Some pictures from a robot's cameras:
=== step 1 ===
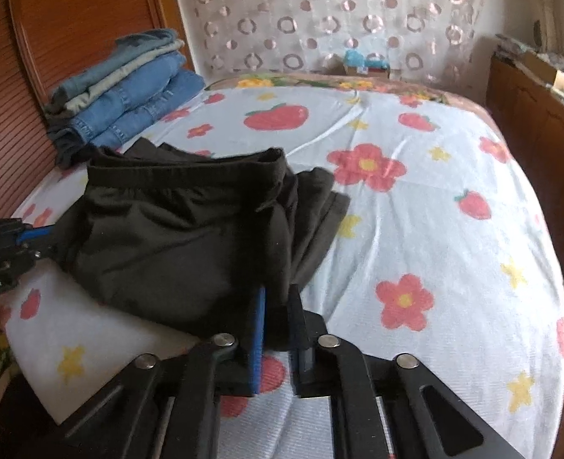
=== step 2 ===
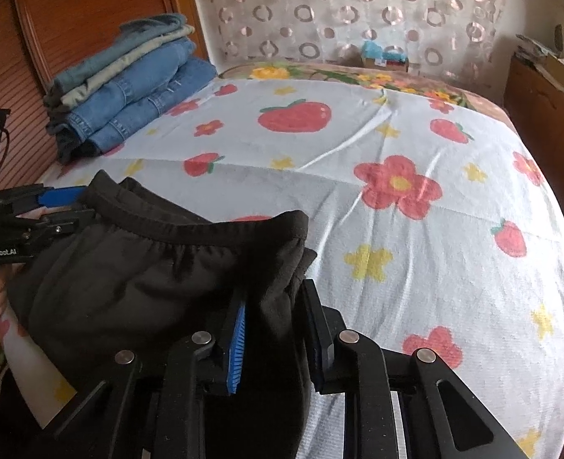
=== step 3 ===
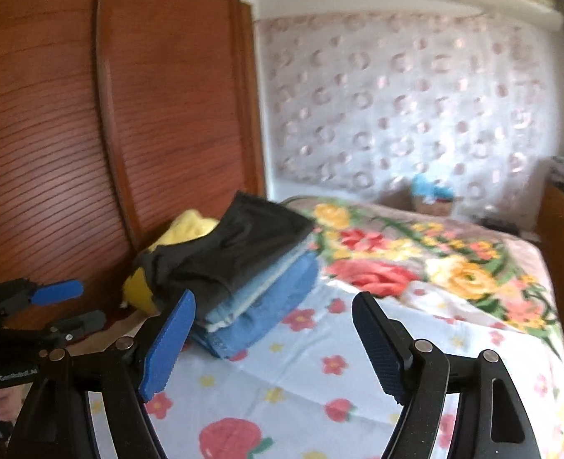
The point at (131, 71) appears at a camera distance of 61.2 centimeters.
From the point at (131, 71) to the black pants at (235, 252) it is 74.3 centimeters.
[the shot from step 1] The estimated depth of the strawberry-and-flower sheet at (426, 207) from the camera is 16.7 centimeters.
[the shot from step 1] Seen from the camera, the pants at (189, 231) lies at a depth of 14.7 centimeters.
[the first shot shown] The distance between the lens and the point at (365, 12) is 124.6 centimeters.
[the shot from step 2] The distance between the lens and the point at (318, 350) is 7.2 centimeters.
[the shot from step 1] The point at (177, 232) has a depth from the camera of 14.6 centimeters.
